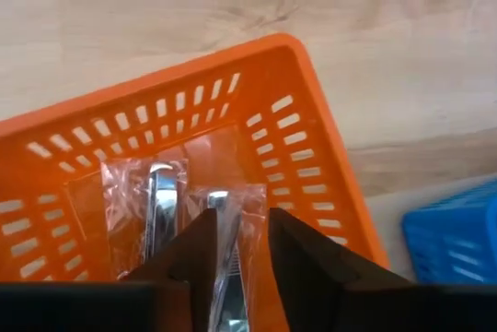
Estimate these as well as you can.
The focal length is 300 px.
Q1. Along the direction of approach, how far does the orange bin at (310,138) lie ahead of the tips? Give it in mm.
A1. 12 millimeters

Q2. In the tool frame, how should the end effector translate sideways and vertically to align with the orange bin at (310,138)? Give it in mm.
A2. Right: 24 millimeters, then up: 28 millimeters

